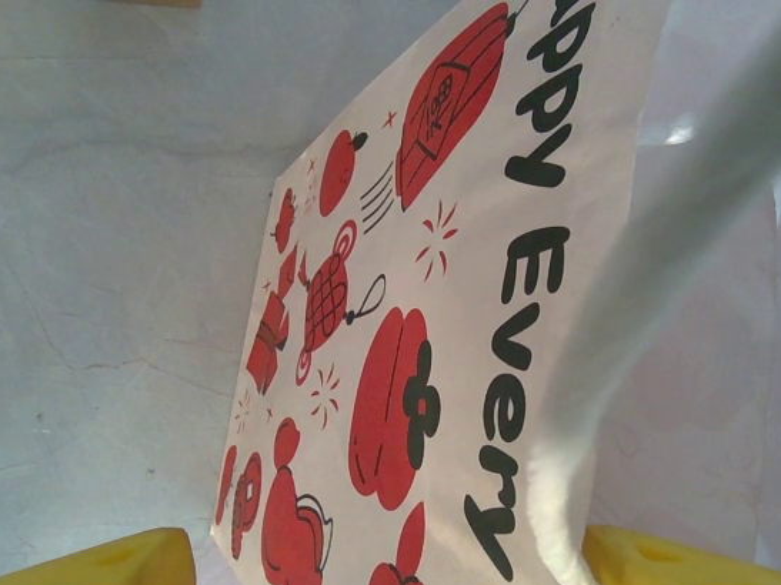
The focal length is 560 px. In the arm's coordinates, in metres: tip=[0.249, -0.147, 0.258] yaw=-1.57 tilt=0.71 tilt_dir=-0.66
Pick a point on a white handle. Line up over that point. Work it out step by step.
White handle: at (571, 485)
Going straight down, the gripper lands at: (177, 444)
Error right in the picture ≈ 0.023 m
Error up in the picture ≈ 0.012 m, after correcting for the viewing angle (in raw pixels, the point is below the landing spot)
Picture right, in the arm's axes = (cos(yaw), sin(yaw)) = (cos(-1.57), sin(-1.57)) = (0.001, -1.000)
Picture up, in the arm's axes = (-sin(yaw), cos(yaw)) = (1.000, 0.001)
Move = error right × picture right + error up × picture up = 0.023 × (0.001, -1.000) + 0.012 × (1.000, 0.001) = (0.012, -0.023) m
New position = tip + move = (0.249, -0.147) + (0.012, -0.023) = (0.261, -0.170) m
Length of the move = √(0.012² + (-0.023)²) = 0.026 m
Lined up before moving (within 0.02 m)? 0.026 ≥ 0.02, so no
